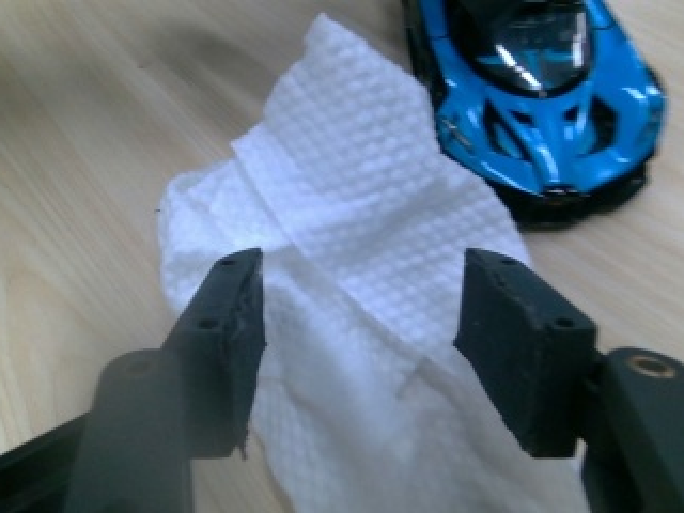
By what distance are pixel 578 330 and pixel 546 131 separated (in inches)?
3.37

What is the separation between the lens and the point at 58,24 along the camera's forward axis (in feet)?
0.677

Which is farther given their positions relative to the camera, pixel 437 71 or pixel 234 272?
pixel 437 71

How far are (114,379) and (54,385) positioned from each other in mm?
80

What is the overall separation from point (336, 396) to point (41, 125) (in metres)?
0.159

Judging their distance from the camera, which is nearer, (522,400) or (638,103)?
(522,400)

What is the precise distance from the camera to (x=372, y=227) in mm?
109

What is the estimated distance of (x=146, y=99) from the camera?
0.583 ft

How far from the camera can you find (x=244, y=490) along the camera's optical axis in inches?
4.26

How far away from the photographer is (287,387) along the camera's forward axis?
0.348 feet

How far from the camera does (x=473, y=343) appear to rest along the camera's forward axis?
3.46 inches

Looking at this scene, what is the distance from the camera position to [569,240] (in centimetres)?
14.0

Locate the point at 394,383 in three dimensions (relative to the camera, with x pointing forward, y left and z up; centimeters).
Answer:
(9.9, -1.1, -2.7)

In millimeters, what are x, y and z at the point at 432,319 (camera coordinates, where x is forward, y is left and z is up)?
(104, -20, -14)

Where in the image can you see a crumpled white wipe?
(351,204)

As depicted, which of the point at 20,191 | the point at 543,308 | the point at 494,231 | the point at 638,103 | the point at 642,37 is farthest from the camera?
the point at 642,37

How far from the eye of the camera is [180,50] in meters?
0.193

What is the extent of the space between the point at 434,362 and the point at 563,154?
7.3cm
